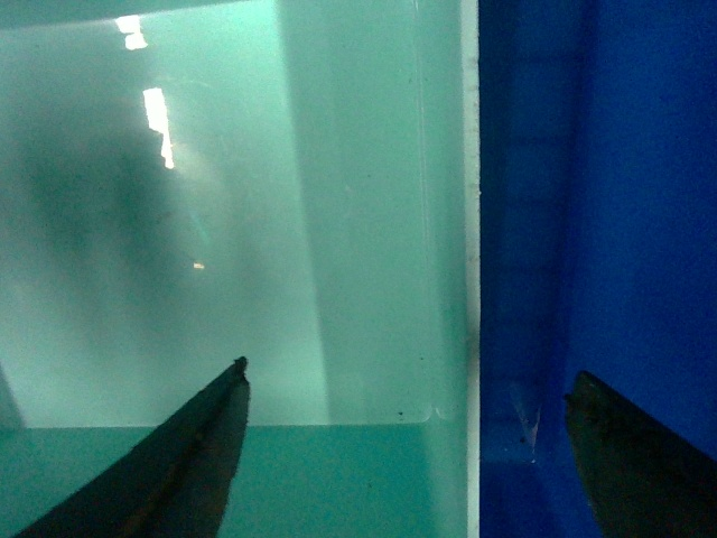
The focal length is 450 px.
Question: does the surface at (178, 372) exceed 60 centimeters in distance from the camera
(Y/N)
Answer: N

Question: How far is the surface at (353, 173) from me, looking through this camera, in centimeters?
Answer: 21.1

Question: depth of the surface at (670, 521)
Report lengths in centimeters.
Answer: 7.1

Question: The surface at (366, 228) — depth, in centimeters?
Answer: 21.9

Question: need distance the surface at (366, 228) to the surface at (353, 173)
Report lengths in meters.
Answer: 0.027

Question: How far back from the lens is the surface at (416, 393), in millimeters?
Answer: 247

